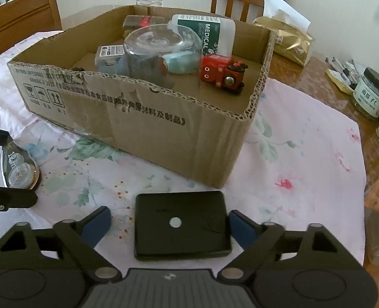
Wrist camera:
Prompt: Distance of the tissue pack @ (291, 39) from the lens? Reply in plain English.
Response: The tissue pack @ (291, 39) sits about 34.2 cm away.

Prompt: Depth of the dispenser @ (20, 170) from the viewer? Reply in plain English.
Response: Roughly 14.9 cm.

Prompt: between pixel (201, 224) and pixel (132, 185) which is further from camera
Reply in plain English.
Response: That's pixel (132, 185).

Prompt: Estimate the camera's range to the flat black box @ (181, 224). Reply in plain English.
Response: Roughly 13.2 cm.

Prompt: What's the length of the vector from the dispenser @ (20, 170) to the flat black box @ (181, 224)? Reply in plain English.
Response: It's about 15.1 cm.

